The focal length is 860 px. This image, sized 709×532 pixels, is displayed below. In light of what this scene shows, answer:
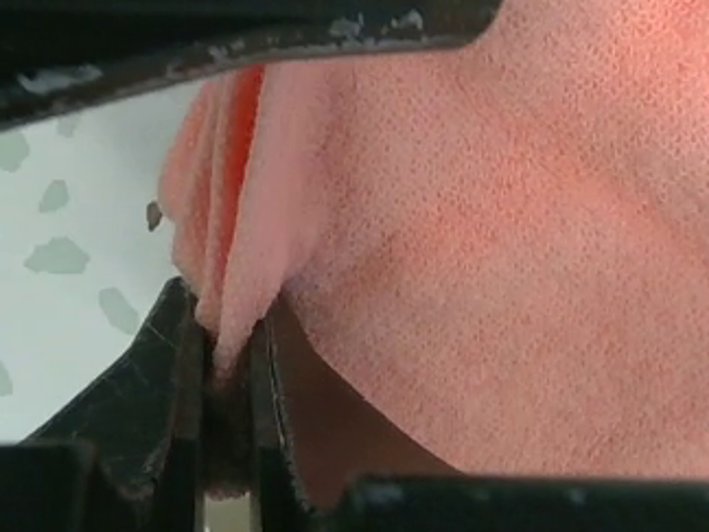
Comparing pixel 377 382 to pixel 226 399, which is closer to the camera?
pixel 226 399

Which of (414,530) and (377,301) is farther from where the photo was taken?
(377,301)

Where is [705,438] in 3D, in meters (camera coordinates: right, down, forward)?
(0.057, 0.028, 0.152)

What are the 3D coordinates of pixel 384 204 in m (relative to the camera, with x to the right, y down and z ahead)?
(0.005, -0.010, 0.143)

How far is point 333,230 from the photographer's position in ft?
0.47

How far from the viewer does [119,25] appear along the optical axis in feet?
0.19

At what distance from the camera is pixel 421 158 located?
0.14 m

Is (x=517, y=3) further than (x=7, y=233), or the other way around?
(x=7, y=233)

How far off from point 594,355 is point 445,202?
0.119ft

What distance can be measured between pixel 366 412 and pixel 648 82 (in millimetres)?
71

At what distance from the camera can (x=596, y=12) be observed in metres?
0.13

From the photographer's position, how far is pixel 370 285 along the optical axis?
147mm

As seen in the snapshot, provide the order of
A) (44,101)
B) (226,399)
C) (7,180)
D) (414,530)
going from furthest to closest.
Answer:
(7,180) → (226,399) → (44,101) → (414,530)

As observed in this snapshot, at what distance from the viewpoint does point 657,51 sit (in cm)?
12.9

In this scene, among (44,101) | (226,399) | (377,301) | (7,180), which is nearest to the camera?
(44,101)

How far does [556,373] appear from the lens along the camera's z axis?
0.15 metres

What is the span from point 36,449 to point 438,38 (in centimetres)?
6.1

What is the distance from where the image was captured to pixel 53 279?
7.03 inches

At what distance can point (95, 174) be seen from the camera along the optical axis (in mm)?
170

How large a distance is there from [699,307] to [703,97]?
3.5 centimetres

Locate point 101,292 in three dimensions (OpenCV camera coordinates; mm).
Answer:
(-53, 6, 178)

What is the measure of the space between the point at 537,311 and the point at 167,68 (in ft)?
0.33

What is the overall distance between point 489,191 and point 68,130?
0.276 feet
